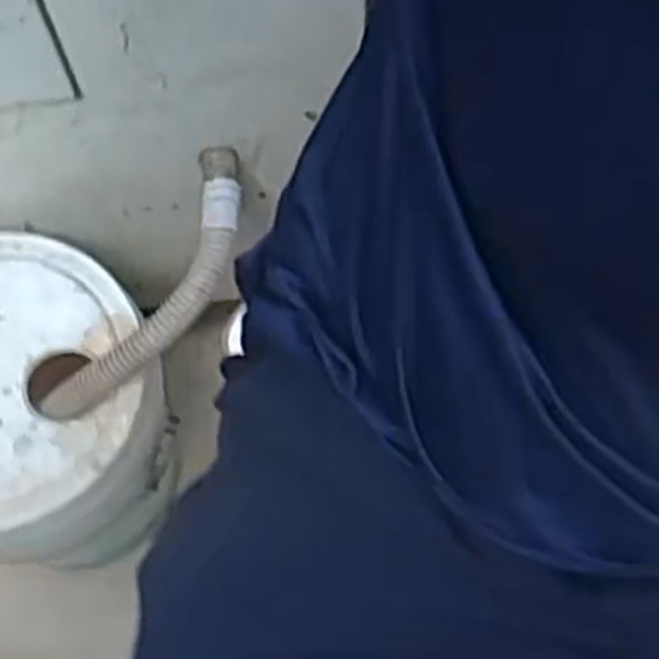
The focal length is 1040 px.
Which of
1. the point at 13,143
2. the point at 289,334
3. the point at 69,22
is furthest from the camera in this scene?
the point at 13,143

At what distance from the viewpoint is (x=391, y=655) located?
0.51 meters

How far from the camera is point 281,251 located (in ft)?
1.77

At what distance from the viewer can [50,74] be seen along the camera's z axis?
85.1 centimetres

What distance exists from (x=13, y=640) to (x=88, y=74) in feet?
2.32

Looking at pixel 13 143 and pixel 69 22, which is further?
pixel 13 143

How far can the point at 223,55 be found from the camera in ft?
2.80

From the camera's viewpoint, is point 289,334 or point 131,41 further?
point 131,41

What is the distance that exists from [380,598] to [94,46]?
51.9cm

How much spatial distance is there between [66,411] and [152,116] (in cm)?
28.1

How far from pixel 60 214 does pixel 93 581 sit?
49.6cm

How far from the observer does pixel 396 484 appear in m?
0.52

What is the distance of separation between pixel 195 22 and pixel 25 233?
325 mm

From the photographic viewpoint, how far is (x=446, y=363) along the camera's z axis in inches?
16.55

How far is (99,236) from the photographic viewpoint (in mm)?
1064

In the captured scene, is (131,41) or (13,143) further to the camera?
(13,143)

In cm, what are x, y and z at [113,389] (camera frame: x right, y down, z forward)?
(-20.0, 5.6, 95.3)

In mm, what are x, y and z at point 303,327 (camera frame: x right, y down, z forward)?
(-13, -1, 518)

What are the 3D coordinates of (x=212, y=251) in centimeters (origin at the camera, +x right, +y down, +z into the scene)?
(-10.6, -6.9, 94.8)

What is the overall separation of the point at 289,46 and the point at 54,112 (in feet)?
0.69

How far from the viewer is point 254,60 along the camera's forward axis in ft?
2.82

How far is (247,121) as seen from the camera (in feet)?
3.09

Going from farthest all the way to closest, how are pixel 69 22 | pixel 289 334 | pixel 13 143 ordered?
pixel 13 143 > pixel 69 22 > pixel 289 334
